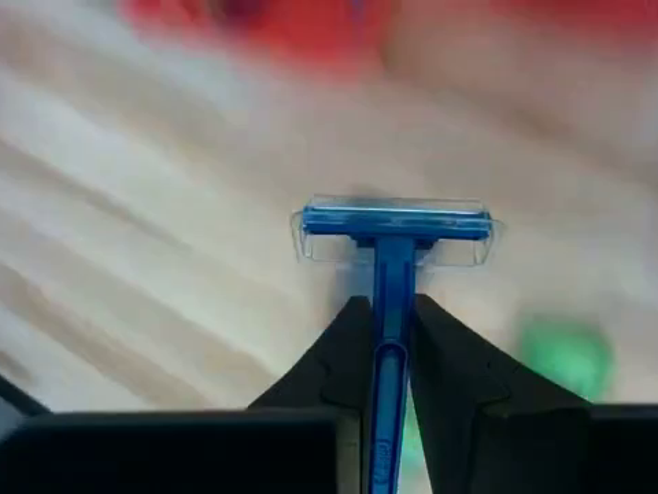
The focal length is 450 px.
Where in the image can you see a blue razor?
[392,260]

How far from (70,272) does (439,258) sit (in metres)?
0.245

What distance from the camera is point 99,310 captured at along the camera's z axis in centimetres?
30.6

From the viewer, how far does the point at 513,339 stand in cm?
20.9

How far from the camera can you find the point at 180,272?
0.275 m

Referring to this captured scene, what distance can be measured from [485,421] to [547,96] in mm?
167

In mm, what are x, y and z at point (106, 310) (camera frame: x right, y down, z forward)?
(-147, 42, 304)

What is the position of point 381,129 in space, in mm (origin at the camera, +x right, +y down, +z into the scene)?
(25, -56, 212)

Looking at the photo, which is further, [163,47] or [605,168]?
[163,47]

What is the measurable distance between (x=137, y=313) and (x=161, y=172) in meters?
0.095

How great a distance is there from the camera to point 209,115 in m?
0.245

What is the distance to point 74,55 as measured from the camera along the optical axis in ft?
0.885

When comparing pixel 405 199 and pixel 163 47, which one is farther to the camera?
pixel 163 47

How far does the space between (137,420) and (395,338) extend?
6.8 centimetres

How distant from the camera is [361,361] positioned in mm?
73

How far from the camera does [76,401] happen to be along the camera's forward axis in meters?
0.335

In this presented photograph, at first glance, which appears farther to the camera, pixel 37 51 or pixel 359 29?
pixel 37 51

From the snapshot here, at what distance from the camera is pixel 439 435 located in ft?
0.273
